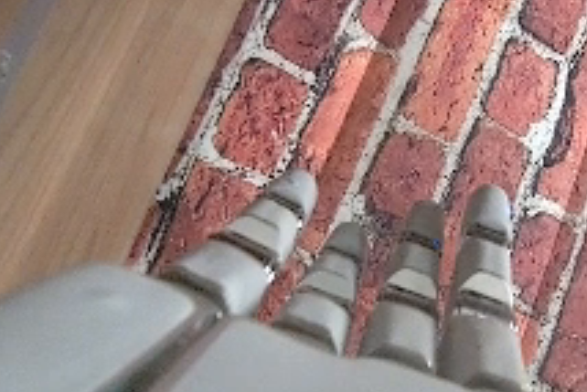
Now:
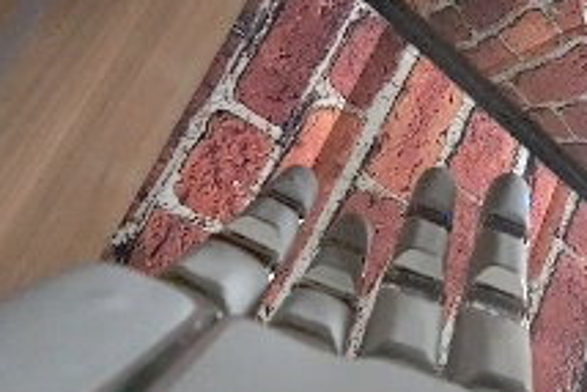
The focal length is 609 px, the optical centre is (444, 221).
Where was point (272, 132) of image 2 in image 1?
[306, 78]
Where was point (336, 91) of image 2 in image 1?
[366, 32]
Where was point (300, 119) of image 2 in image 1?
[333, 63]
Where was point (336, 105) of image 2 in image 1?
[368, 46]
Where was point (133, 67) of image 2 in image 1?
[168, 12]
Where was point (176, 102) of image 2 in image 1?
[209, 53]
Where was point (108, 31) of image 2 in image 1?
out of view
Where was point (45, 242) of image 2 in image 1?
[95, 197]
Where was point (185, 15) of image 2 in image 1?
out of view
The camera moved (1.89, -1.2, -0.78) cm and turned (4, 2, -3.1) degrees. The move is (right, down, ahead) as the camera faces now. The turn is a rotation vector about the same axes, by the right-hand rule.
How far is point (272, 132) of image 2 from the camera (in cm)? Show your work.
Same point in image 1: (306, 78)
Lens distortion: small, but non-square pixels can throw off triangulation
Depth by eye ≈ 54.8 cm
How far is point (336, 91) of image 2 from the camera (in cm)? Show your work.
Same point in image 1: (366, 32)
Lens distortion: small, but non-square pixels can throw off triangulation
Depth by eye ≈ 57.4 cm
